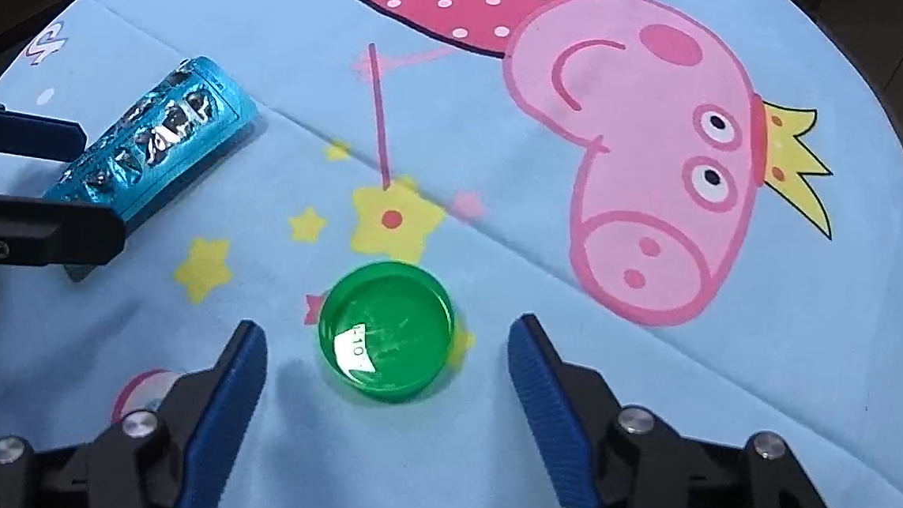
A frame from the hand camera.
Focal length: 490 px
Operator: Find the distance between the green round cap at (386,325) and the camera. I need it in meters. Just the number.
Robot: 0.13
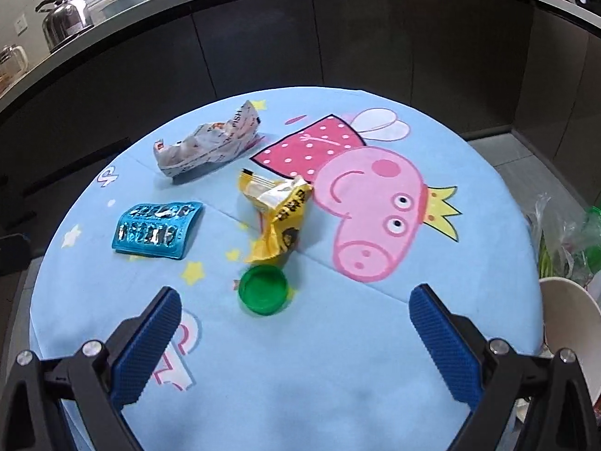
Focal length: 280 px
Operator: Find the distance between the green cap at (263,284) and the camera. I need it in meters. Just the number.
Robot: 0.21
